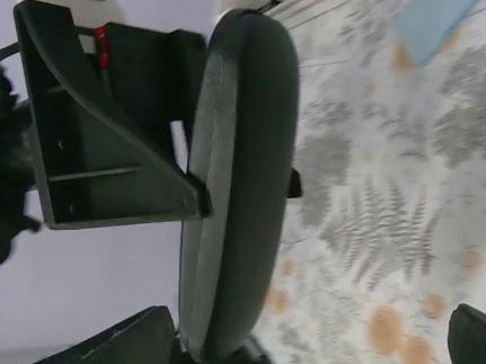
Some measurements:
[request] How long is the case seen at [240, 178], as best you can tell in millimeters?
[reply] Roughly 150mm
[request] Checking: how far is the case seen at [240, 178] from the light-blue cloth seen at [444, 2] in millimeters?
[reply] Roughly 287mm
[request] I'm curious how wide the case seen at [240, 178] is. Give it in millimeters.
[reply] Roughly 34mm
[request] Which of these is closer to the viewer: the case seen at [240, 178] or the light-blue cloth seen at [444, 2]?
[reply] The case
